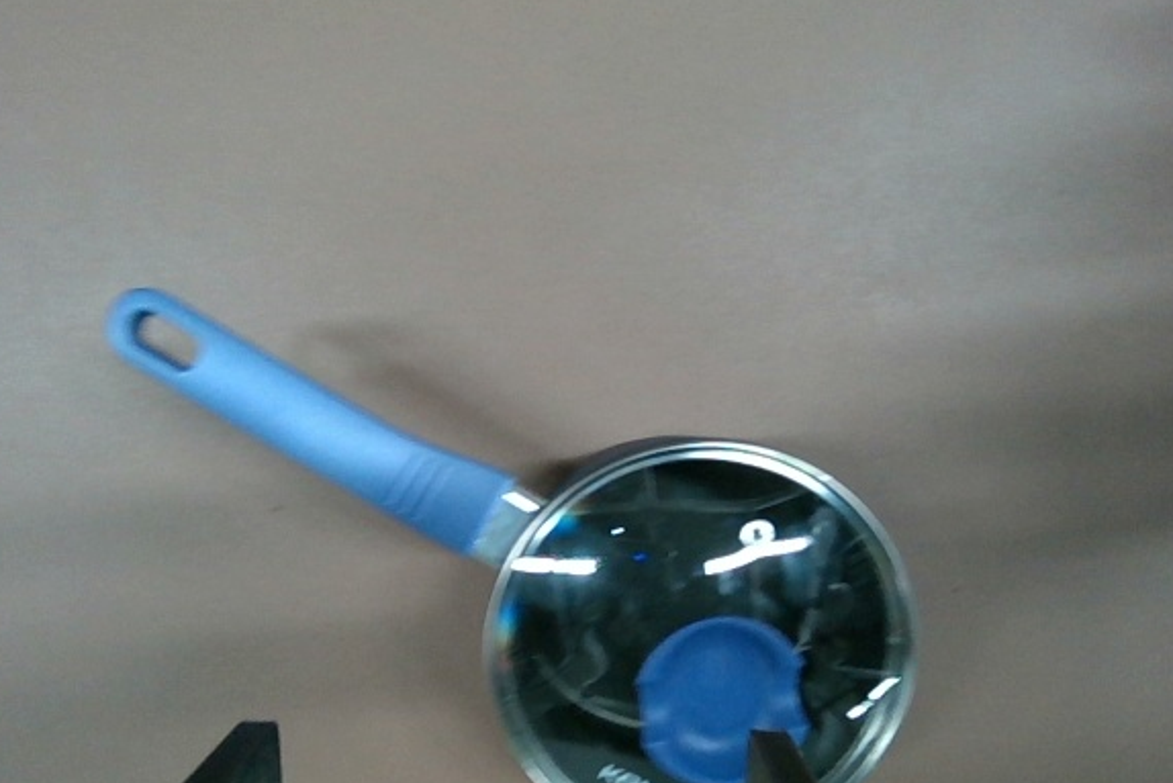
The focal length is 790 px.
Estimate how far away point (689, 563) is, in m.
0.310
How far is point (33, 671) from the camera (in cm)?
40.6
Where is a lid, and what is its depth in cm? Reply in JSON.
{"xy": [706, 593], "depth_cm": 31.0}
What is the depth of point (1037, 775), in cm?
41.8
